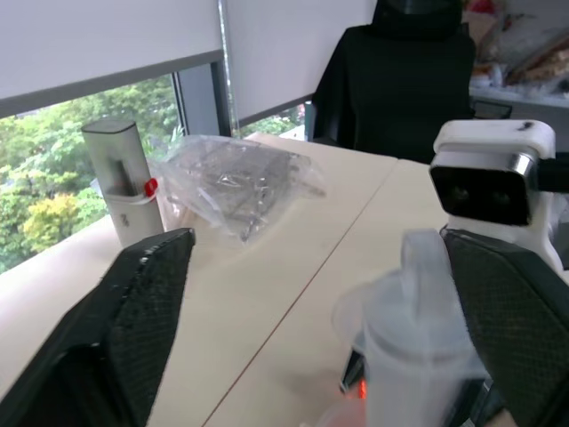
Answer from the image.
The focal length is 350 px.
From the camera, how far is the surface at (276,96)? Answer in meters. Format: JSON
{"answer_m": 1.162}
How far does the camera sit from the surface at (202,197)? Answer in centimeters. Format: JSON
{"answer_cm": 40.3}
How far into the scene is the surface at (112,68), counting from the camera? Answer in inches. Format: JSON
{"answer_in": 29.5}
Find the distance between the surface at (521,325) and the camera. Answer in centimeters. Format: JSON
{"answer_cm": 6.7}
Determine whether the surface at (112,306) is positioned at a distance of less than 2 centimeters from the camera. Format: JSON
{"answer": false}
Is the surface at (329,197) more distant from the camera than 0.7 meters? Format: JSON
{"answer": false}
